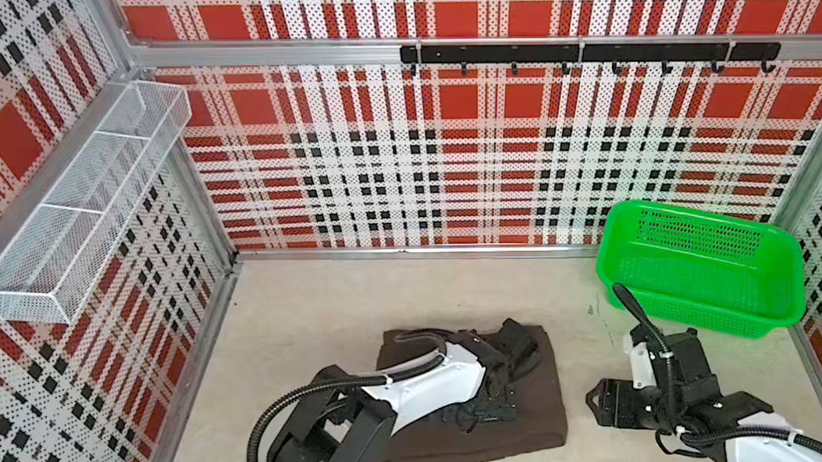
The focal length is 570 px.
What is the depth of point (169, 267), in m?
1.08
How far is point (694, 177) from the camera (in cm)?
116.1
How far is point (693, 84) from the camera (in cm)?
99.7
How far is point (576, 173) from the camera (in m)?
1.17
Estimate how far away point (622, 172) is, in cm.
115.9
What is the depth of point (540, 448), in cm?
91.9
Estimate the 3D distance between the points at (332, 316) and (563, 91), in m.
0.61
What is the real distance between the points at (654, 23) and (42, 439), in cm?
107.2
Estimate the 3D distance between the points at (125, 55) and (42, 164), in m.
0.26
